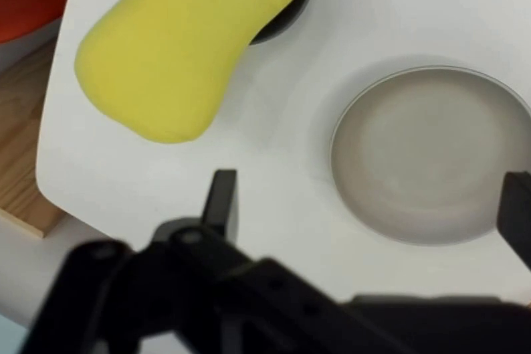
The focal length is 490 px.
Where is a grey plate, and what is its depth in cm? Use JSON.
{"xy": [436, 130], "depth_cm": 56.5}
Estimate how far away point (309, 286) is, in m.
0.09
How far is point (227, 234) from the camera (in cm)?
13.2
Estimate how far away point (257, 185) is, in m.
0.66
